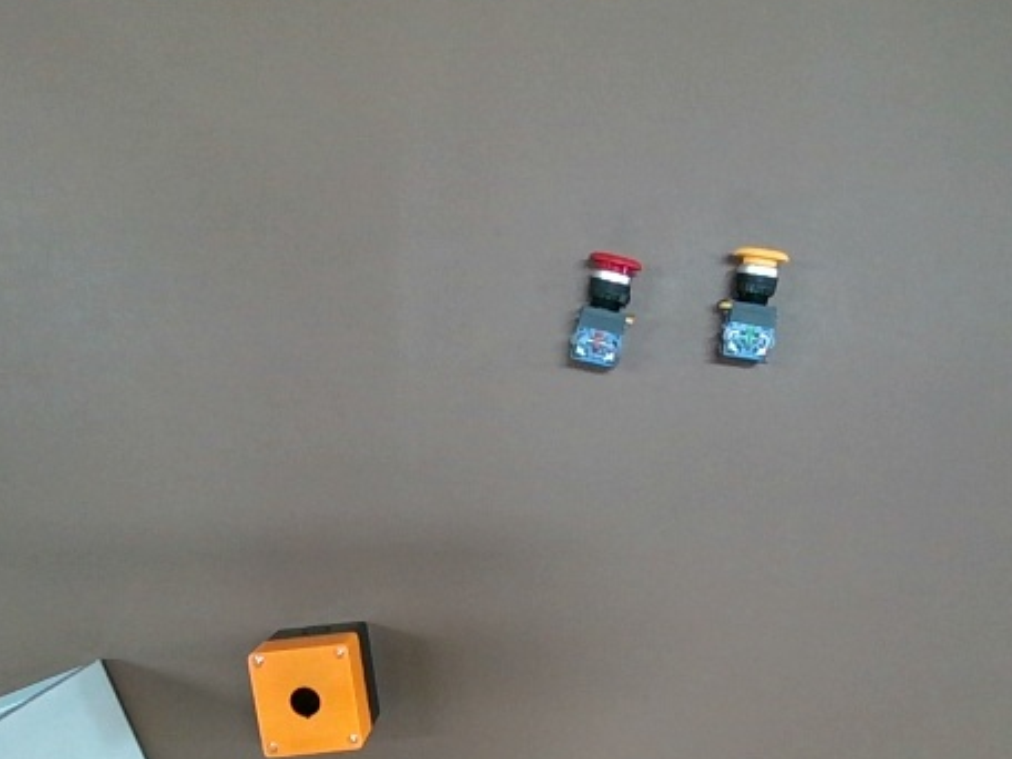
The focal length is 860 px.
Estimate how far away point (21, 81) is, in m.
0.609
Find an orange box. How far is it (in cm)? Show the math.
Position in the image: (311, 675)
Edges: (253, 696), (373, 685)
Span in pixels = √((373 − 253)² + (696 − 685)²) = 121 px
Actual span ≈ 8.2 cm
Distance from the camera = focal length × actual span / span in pixels = 860 × 8.2 / 121 = 58.3 cm
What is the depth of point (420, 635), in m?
0.660
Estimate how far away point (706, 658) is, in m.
0.660
